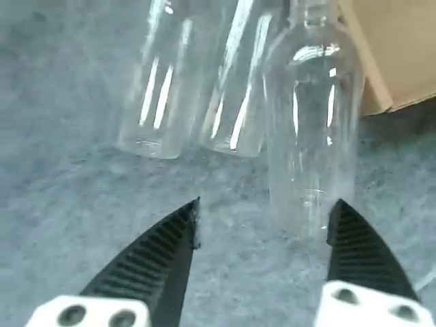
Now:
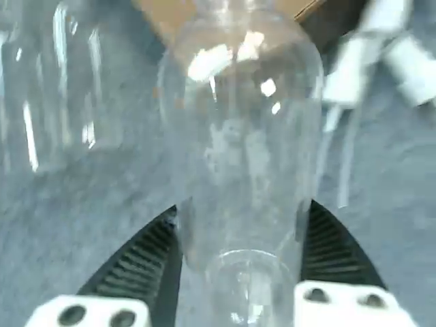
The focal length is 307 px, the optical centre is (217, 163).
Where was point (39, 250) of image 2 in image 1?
[85, 229]
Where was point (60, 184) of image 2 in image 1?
[134, 162]
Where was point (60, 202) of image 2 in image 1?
[128, 183]
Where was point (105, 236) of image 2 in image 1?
hidden
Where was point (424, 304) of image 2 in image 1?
out of view
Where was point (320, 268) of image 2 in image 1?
on the gripper
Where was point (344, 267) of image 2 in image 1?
on the gripper
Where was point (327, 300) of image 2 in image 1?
on the gripper
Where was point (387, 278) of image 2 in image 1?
out of view
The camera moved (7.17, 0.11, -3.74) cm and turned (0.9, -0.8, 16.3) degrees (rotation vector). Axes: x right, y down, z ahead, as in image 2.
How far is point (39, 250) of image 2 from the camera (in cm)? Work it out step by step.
In image 1: (85, 229)
Lens distortion: small
With the camera's turn undone = (85, 229) rotated by (-0.9, 0.8, -16.3) degrees = (114, 267)
Disparity in x = 114 - 39 = 75 px
Pixels from centre = 114 - 217 = -103 px
Depth = (focal length * move right - pixels from centre * move ahead) / disparity = (307 * 7.17 - (-103) * (-3.74)) / 75 = (2201.19 - 385.22) / 75 = 1815.97 / 75 = 24.2 cm
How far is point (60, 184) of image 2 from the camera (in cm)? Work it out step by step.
In image 1: (134, 162)
Lens distortion: small
With the camera's turn undone = (134, 162) rotated by (-0.9, 0.8, -16.3) degrees = (142, 189)
Disparity in x = 142 - 60 = 82 px
Pixels from centre = 142 - 217 = -75 px
Depth = (focal length * move right - pixels from centre * move ahead) / disparity = (307 * 7.17 - (-75) * (-3.74)) / 82 = (2201.19 - 280.5) / 82 = 1920.69 / 82 = 23.4 cm
